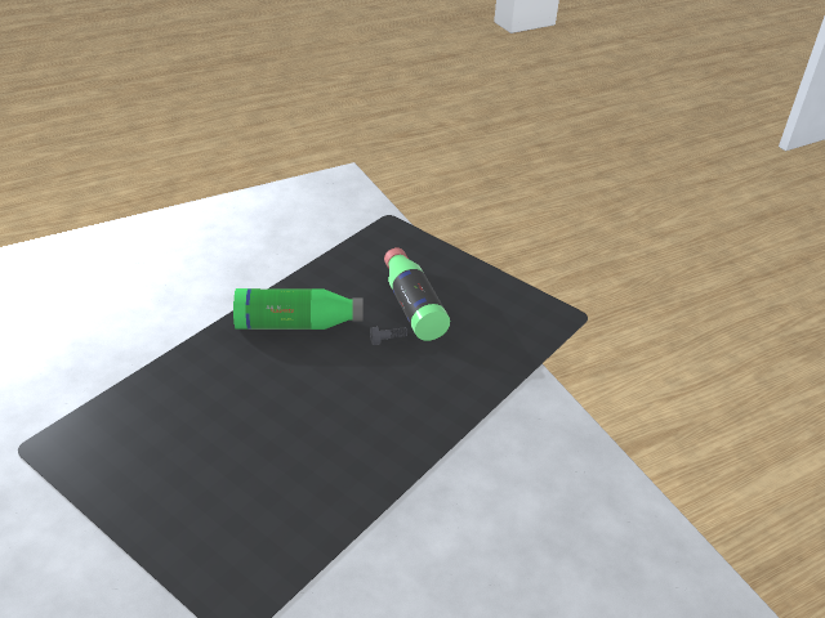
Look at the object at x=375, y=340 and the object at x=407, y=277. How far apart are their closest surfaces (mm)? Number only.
7
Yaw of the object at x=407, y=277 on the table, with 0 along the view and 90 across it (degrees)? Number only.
21
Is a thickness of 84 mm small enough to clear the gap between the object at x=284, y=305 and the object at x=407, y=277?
No.
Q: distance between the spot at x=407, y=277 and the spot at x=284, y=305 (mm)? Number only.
166
